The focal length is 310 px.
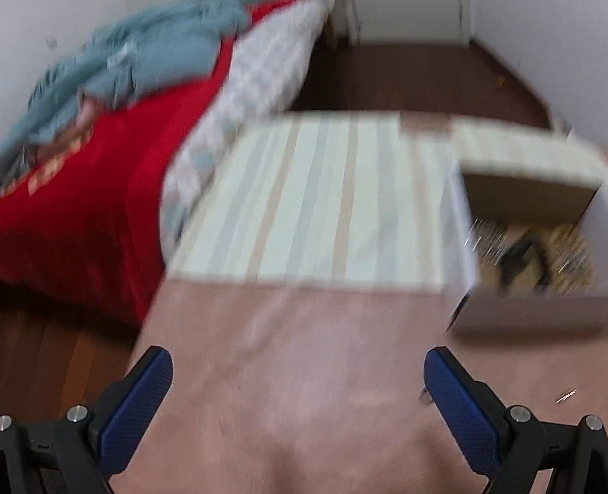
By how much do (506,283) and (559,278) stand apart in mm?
65

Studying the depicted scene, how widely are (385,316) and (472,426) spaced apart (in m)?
0.179

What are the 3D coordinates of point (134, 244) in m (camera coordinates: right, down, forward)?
(-0.228, -0.005, 0.368)

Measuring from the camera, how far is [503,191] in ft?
0.784

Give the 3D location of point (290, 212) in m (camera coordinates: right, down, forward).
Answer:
(-0.015, -0.037, 0.331)

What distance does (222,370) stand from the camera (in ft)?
0.783

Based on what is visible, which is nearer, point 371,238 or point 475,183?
point 475,183

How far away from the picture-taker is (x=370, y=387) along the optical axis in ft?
0.691

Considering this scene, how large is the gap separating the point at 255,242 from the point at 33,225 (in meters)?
0.483

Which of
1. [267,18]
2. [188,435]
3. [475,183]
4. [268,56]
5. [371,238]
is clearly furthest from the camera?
[267,18]

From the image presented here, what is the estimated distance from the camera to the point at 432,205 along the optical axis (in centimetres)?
30.4

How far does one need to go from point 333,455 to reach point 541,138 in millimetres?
488

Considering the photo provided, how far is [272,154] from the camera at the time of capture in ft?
1.318

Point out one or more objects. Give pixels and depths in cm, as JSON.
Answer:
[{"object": "striped cloth", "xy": [319, 199], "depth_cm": 33.5}, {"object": "bed", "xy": [94, 170], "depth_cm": 38.7}]

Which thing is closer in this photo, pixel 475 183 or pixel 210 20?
pixel 475 183

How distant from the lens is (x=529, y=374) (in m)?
0.183

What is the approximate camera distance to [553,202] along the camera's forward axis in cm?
22.8

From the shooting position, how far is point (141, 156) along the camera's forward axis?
37.1cm
